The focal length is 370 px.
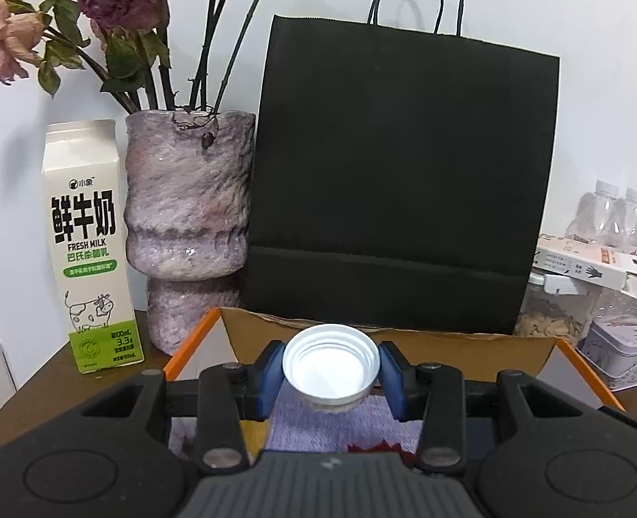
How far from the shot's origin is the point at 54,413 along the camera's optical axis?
0.244 meters

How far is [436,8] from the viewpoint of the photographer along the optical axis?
1.093 ft

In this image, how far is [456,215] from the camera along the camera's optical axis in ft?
0.957

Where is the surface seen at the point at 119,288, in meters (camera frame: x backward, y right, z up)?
(-0.307, -0.183, -0.027)

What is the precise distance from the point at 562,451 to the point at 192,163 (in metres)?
0.297

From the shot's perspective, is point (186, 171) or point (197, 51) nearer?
point (186, 171)

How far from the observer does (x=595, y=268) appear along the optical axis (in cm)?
28.0

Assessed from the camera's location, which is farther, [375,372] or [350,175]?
[350,175]

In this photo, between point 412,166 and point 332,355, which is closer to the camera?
point 332,355

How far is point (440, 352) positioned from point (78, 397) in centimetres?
33.3

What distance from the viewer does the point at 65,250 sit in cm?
26.6

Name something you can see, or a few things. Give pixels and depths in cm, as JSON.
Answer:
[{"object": "milk carton", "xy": [88, 248], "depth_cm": 27.8}, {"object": "tall black paper bag", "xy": [399, 174], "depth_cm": 28.9}, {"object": "small white-rimmed container", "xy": [331, 366], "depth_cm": 13.6}, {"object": "brown table", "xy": [35, 389], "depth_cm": 26.3}]

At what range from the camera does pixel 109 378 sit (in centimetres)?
30.6

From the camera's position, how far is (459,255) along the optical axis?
0.301 m

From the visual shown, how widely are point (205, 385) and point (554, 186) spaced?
17.78 inches

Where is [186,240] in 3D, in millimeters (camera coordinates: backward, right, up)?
(-303, -112, 16)

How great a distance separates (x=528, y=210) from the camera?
278mm

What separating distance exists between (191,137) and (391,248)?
188mm
